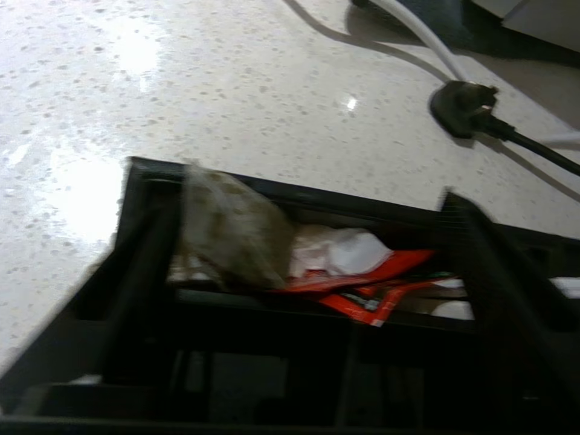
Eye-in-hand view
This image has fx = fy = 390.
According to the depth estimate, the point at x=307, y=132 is 0.242 m from the camera.
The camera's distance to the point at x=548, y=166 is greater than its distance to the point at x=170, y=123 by 0.069 m.
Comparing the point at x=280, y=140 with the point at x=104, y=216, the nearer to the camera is the point at x=104, y=216.
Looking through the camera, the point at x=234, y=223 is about 0.108 m away.
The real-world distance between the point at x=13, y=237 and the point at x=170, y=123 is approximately 0.098 m.
